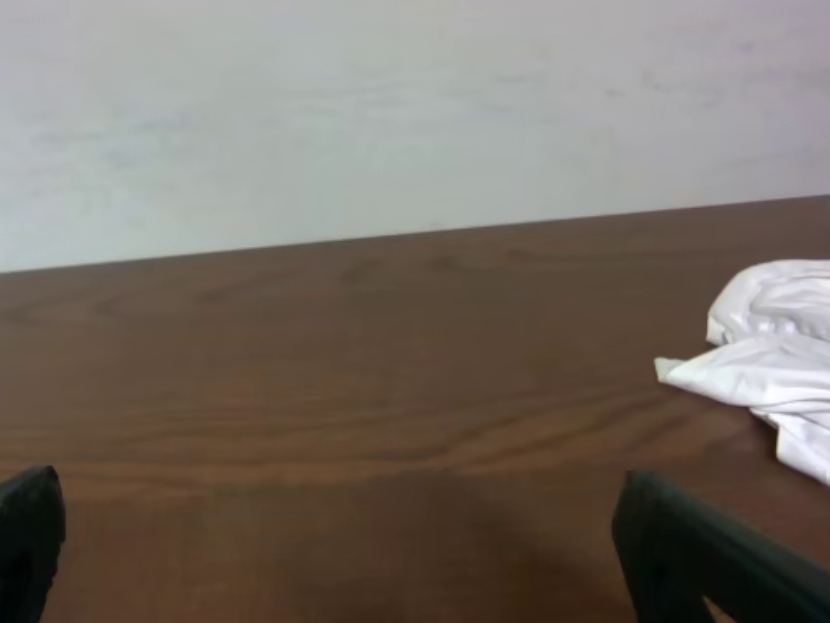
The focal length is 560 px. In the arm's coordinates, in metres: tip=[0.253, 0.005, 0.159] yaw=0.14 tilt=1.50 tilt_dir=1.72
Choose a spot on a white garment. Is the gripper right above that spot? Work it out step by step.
White garment: at (801, 317)
Going straight down, the gripper lands: below the picture
Error right in the picture ≈ 0.290 m
Error up in the picture ≈ 0.258 m
Picture right, in the arm's axes = (cos(yaw), sin(yaw)) = (cos(0.14), sin(0.14)) = (0.990, 0.140)
Picture up, in the arm's axes = (-sin(yaw), cos(yaw)) = (-0.140, 0.990)
Move = error right × picture right + error up × picture up = 0.290 × (0.990, 0.140) + 0.258 × (-0.140, 0.990) = (0.251, 0.296) m
New position = tip + move = (0.253, 0.005) + (0.251, 0.296) = (0.504, 0.301) m
Distance to move = √(0.251² + 0.296²) = 0.388 m
Lined up (within 0.02 m)? 0.388 ≥ 0.02, so no
